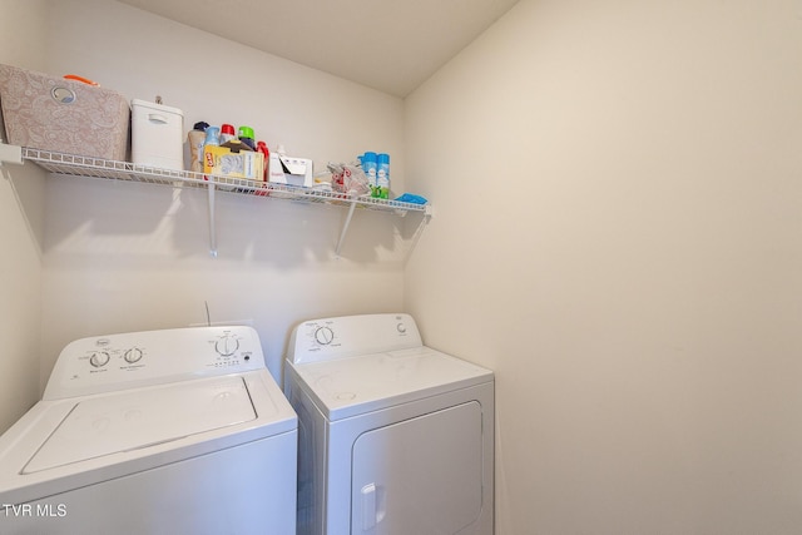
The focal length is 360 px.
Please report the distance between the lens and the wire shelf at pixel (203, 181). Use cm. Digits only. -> 124.9
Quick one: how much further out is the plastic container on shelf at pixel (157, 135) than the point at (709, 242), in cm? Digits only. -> 31.6
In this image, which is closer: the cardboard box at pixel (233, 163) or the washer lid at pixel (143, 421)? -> washer lid
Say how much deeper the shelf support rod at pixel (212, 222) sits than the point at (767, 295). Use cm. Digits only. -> 56.1
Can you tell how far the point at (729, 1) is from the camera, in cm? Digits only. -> 84.8
